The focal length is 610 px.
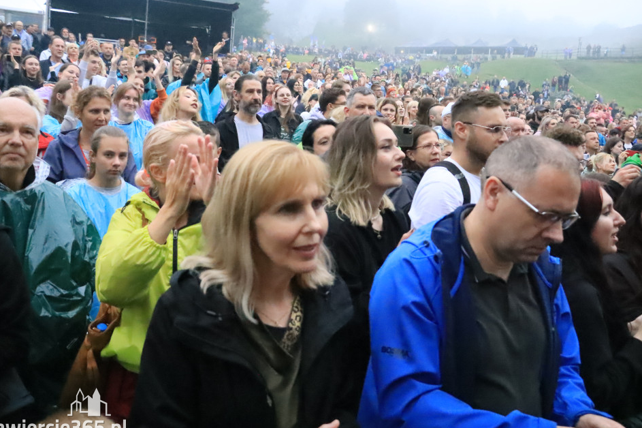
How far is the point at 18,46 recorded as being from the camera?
39.3ft

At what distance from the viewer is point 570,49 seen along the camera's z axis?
7331 centimetres

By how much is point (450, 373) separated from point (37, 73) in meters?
10.2

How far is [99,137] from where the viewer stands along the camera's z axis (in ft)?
14.2

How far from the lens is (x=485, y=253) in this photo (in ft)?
7.08

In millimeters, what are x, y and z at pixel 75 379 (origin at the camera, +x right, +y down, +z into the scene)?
(-1053, 710, 2620)

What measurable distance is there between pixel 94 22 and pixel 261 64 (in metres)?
6.86

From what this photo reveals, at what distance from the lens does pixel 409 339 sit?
2031 mm

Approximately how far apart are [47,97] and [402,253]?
6.99 m

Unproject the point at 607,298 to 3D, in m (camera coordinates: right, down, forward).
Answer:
(1.34, 0.40, 2.84)

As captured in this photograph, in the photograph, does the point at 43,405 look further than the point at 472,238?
Yes

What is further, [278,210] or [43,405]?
[43,405]

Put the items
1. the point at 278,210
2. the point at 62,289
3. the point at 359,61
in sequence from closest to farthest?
the point at 278,210
the point at 62,289
the point at 359,61

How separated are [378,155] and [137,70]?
9.03m

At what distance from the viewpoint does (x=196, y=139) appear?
2.88 metres

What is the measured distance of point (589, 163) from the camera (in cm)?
780

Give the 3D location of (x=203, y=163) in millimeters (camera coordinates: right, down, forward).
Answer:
(-506, -215, 2625)

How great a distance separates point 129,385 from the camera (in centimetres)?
265

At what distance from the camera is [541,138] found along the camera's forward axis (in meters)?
2.20

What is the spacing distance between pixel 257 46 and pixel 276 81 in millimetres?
38231

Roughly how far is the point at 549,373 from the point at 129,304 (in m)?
1.71

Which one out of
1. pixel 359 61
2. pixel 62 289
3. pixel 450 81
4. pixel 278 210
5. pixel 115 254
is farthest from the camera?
pixel 359 61

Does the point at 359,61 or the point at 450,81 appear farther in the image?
the point at 359,61
